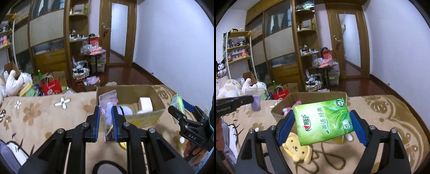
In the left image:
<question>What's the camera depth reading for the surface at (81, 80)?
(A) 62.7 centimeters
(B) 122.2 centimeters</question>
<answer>(B)</answer>
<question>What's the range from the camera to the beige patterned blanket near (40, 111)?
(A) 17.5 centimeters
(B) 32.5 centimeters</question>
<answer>(B)</answer>
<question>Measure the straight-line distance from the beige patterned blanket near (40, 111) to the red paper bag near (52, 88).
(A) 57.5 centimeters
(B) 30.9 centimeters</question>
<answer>(A)</answer>
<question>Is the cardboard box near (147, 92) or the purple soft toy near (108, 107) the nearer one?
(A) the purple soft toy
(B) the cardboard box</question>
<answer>(A)</answer>
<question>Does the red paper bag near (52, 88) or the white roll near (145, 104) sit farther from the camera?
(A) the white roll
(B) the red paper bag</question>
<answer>(B)</answer>
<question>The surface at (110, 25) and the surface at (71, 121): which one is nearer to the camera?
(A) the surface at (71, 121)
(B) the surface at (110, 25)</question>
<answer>(A)</answer>
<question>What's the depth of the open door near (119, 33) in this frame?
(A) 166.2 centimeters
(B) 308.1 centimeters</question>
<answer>(A)</answer>
